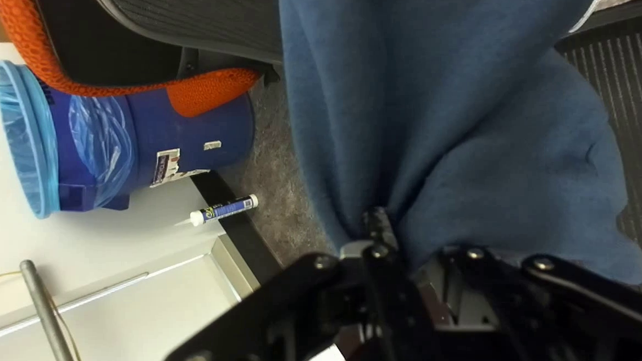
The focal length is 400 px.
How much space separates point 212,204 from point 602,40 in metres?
1.59

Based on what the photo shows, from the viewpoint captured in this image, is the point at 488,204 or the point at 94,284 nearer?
the point at 488,204

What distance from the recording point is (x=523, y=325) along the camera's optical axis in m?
0.09

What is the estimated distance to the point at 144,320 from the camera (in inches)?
60.70

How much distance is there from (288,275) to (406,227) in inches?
2.36

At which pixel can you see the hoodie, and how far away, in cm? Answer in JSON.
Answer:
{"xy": [441, 112], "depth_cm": 14.6}

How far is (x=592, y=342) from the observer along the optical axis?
104 mm

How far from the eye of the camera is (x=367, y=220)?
155mm

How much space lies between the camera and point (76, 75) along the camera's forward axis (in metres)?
0.67

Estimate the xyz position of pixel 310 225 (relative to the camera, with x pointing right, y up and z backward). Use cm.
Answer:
(-4.2, -17.9, -159.5)

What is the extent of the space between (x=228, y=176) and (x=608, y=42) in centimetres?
163.8

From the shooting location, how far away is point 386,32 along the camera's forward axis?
156 millimetres

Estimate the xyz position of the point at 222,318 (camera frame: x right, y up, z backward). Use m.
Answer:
(-0.023, -0.033, -0.097)

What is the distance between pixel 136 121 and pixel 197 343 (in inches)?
55.18

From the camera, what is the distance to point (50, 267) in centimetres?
141.9

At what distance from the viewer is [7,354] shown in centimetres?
130.7

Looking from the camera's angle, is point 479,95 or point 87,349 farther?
point 87,349
